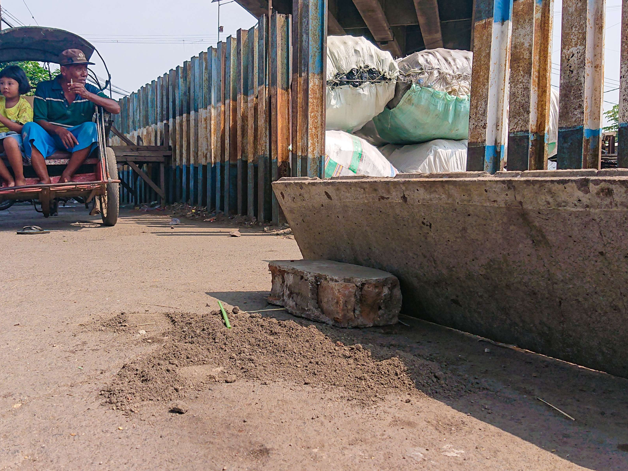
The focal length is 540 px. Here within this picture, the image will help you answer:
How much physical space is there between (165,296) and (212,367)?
1.22 meters

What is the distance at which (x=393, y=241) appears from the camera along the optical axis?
2.53 m

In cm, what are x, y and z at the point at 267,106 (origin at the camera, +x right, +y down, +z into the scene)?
(-61, -167, 701)

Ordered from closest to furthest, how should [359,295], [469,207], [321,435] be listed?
[321,435], [469,207], [359,295]

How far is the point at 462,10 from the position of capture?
485 inches

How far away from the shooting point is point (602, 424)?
163 centimetres

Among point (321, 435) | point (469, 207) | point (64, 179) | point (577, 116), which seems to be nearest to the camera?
point (321, 435)

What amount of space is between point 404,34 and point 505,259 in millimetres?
13313

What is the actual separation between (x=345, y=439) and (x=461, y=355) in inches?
33.8

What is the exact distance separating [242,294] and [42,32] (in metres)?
5.58

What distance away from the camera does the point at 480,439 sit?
60.5 inches

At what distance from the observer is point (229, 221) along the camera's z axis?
25.2ft

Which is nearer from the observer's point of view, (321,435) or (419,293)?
(321,435)

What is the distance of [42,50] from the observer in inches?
283

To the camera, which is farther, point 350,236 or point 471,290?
point 350,236

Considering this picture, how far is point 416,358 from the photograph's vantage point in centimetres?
209

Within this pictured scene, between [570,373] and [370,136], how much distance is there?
710 cm

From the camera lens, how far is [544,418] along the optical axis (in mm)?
1669

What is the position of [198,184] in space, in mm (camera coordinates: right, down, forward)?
(-2006, -887, 9363)

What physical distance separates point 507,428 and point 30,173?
20.7 ft

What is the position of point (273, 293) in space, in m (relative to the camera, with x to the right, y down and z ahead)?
(-0.21, 0.31, 2.90)

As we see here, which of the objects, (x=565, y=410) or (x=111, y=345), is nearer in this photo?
(x=565, y=410)

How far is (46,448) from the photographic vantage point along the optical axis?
144 centimetres
